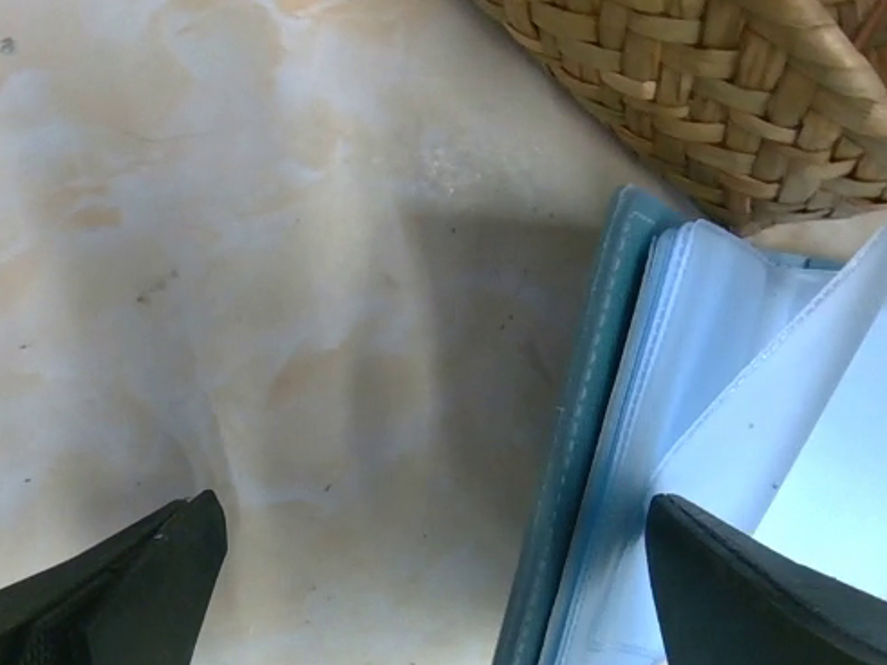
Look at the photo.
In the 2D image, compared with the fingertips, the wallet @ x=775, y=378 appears higher.
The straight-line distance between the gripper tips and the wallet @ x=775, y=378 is 7cm.
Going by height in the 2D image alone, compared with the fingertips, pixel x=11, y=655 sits lower.
